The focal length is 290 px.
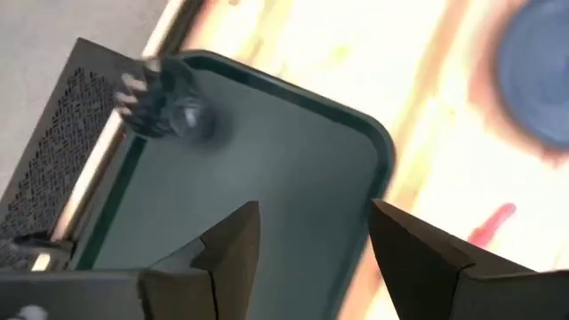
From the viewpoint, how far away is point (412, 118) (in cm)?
41.4

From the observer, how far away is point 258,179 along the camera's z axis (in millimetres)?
406

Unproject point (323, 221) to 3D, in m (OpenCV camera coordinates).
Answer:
(0.051, 0.082, 0.403)

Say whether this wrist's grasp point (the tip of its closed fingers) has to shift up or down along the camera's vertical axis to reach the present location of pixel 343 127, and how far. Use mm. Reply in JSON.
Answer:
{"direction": "up", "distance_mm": 70}

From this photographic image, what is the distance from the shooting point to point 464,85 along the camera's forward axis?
1.372 ft

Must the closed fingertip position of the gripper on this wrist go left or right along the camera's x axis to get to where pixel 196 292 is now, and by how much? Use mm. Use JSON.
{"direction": "left", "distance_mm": 26}

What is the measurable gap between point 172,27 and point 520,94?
50.6cm

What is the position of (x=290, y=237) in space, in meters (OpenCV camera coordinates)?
(0.005, 0.104, 0.402)

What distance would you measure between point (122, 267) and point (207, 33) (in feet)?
1.159

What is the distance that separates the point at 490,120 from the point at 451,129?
60 millimetres

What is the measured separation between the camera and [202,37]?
0.416 metres

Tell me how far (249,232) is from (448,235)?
55 millimetres

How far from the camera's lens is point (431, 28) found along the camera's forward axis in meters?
0.423

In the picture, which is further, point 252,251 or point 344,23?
point 344,23

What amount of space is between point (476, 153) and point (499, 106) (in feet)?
0.259

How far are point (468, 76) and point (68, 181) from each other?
600 mm

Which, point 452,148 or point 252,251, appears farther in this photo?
point 452,148

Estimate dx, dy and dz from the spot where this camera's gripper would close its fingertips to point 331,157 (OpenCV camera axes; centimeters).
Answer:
(5.3, -2.7, 29.9)

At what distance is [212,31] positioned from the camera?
1.367 ft

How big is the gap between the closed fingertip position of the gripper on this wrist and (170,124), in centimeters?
27.5

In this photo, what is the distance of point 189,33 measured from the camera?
416 mm

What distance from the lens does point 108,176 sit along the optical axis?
385 millimetres

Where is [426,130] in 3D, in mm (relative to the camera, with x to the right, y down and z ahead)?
(201, -48, 414)

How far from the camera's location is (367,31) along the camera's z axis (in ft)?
1.384
